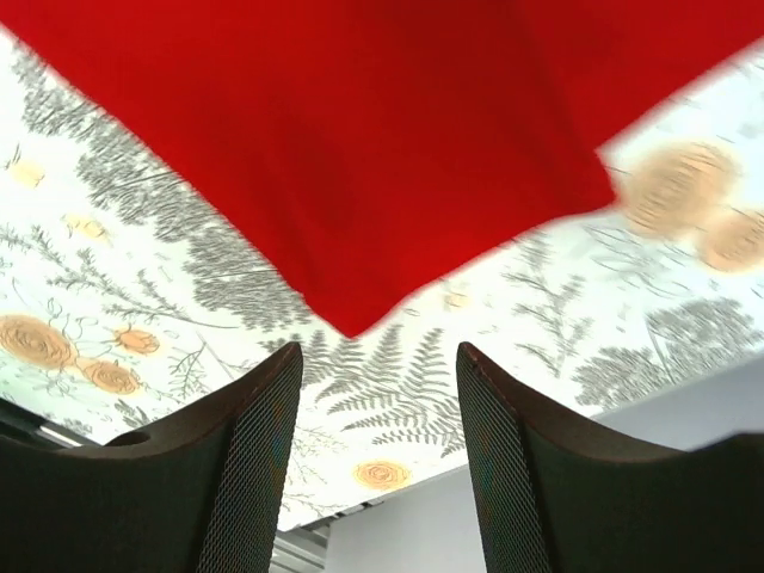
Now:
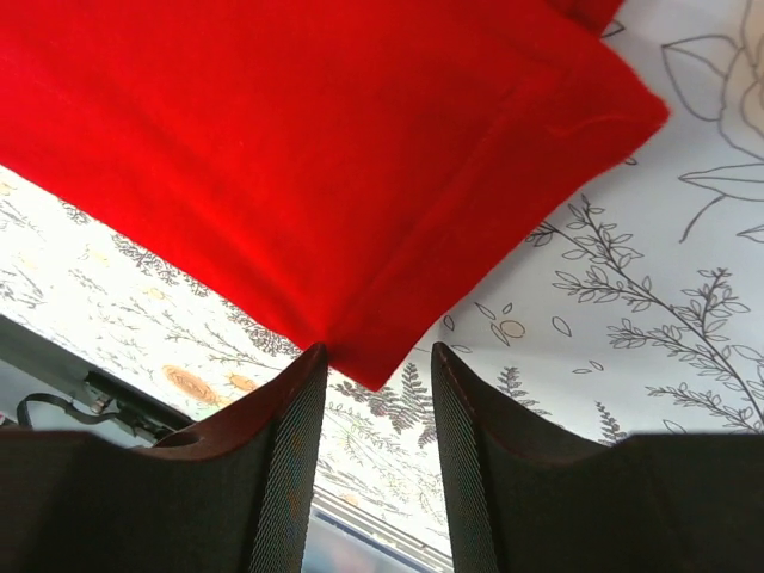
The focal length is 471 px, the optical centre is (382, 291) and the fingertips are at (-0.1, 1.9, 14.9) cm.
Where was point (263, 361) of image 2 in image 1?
[192, 315]
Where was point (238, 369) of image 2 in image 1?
[144, 324]
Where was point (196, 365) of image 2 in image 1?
[73, 318]
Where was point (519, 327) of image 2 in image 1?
[462, 299]
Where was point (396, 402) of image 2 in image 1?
[322, 358]
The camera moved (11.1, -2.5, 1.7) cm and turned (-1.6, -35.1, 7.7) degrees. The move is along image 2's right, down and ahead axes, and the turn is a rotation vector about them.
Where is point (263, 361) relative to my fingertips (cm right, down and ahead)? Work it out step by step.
In image 1: (192, 315)
Lens distortion: small
With the camera's turn undone = (192, 315) rotated by (1.6, 35.1, -7.7) degrees = (495, 305)
Disparity in x = 495 - 263 = 232 px
Pixels from centre = 495 - 382 = 113 px
Depth = (focal length * move right - pixels from centre * move ahead) / disparity = (471 * 11.1 - 113 * 1.7) / 232 = (5228.1 - 192.1) / 232 = 5036 / 232 = 21.7 cm
Right of the camera = (x - centre x) * depth / focal length = (263 - 382) * 21.7 / 471 = -5.5 cm
Down from the camera = (y - centre y) * depth / focal length = (361 - 291) * 21.7 / 471 = 3.2 cm
From the fingertips = (right, down, depth) - fingertips = (-5.5, 3.2, 21.7) - (-0.1, 1.9, 14.9) = (-5.4, 1.3, 6.8) cm
If I closed now, would that point be between the fingertips? no
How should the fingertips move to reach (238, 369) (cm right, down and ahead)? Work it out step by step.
In image 1: (144, 324)
Lens distortion: small
With the camera's turn undone = (144, 324) rotated by (1.6, 35.1, -7.7) degrees = (455, 318)
Disparity in x = 455 - 238 = 217 px
Pixels from centre = 455 - 382 = 73 px
Depth = (focal length * move right - pixels from centre * move ahead) / disparity = (471 * 11.1 - 73 * 1.7) / 217 = (5228.1 - 124.1) / 217 = 5104 / 217 = 23.5 cm
Right of the camera = (x - centre x) * depth / focal length = (238 - 382) * 23.5 / 471 = -7.2 cm
Down from the camera = (y - centre y) * depth / focal length = (369 - 291) * 23.5 / 471 = 3.9 cm
From the fingertips = (right, down, depth) - fingertips = (-7.2, 3.9, 23.5) - (-0.1, 1.9, 14.9) = (-7.1, 2.0, 8.6) cm
If I closed now, would that point be between the fingertips? no
